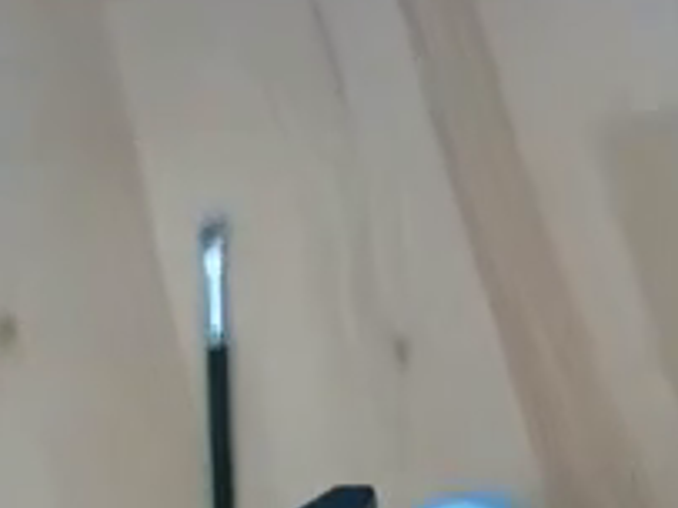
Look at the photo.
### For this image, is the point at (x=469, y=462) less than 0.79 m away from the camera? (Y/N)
Y.

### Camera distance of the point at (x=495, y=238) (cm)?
Roughly 33.6 cm from the viewpoint.

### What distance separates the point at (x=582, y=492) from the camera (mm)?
Roughly 310 mm.

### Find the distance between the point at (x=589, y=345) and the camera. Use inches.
I'd estimate 12.7 in.

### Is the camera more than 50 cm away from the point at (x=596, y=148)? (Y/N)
N.

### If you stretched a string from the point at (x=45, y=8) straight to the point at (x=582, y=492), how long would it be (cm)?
About 23.3 cm.

